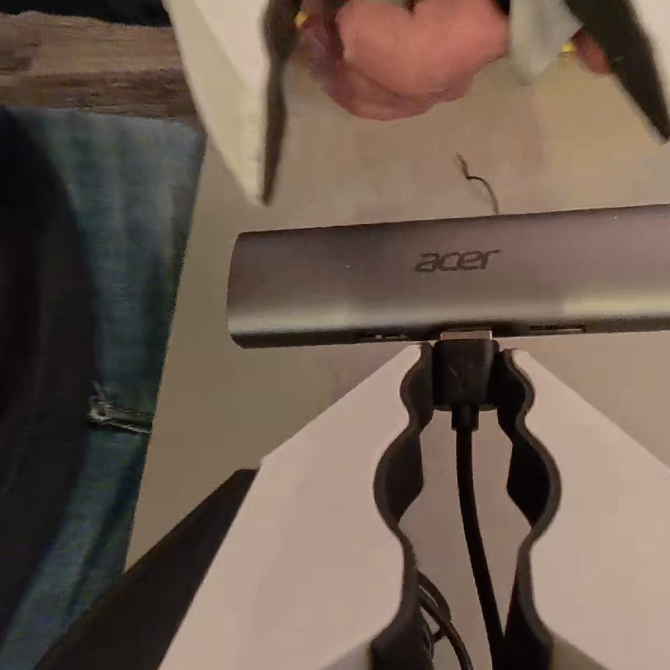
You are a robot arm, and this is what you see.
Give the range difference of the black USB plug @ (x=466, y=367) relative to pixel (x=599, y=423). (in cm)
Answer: Approximately 3.7cm.
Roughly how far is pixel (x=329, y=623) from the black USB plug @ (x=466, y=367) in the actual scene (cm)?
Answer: Approximately 7.6cm.
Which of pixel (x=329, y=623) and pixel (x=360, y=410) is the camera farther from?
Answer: Pixel (x=360, y=410).
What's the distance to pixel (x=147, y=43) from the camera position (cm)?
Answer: Approximately 187.3cm.
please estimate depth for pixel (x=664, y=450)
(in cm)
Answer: Approximately 25.4cm.
